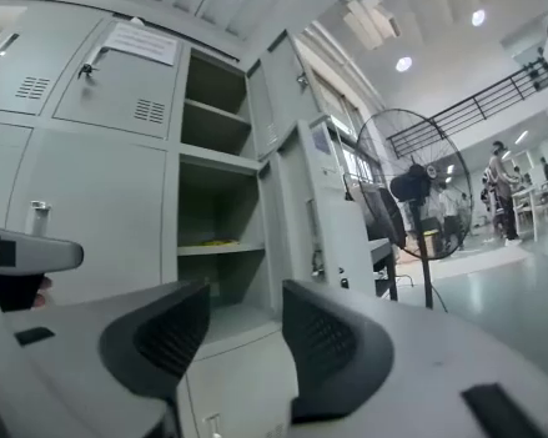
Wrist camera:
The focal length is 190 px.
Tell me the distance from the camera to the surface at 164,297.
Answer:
Estimated at 3.0 inches.
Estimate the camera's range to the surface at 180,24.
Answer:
About 32.6 inches.
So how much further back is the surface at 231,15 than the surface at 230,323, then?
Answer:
Depth difference is 18.8 inches.
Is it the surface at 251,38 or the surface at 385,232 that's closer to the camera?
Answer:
Going with the surface at 251,38.
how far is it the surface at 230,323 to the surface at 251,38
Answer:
Close to 78.0 inches.
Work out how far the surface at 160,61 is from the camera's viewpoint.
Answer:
14.2 inches.
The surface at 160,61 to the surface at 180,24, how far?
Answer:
They're about 44.6 inches apart.
